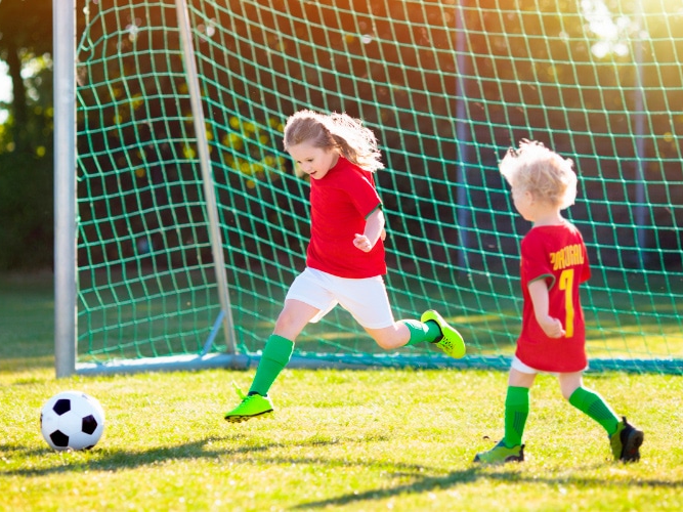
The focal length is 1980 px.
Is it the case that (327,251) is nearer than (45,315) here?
Yes

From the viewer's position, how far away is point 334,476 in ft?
19.6

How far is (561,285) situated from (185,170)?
2514 centimetres

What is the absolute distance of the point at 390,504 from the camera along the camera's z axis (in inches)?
204

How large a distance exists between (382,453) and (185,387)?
140 inches

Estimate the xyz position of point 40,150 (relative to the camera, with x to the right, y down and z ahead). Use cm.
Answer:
(-515, -181, 3390)

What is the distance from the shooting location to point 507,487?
5.53m

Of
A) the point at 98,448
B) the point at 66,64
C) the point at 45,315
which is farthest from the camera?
the point at 45,315

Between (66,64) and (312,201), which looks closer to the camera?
(312,201)

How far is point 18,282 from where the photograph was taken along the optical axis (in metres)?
29.7

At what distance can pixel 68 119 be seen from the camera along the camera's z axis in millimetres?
10349

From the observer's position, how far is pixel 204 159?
11538mm

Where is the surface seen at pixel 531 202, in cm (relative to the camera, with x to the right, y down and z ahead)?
(61, -17, 630)

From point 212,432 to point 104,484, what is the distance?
6.30 ft

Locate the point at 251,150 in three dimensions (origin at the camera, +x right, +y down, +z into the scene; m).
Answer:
(-1.23, -1.44, 26.94)

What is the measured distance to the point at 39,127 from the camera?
34.3m

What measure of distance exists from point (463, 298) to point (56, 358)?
11252mm

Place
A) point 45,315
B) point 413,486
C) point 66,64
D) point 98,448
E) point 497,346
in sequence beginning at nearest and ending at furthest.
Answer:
point 413,486
point 98,448
point 66,64
point 497,346
point 45,315

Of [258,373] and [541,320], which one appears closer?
[541,320]

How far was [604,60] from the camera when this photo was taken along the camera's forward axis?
2844cm

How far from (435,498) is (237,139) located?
21.0 m

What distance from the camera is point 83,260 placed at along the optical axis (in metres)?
32.1

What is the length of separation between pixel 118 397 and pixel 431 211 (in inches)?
755
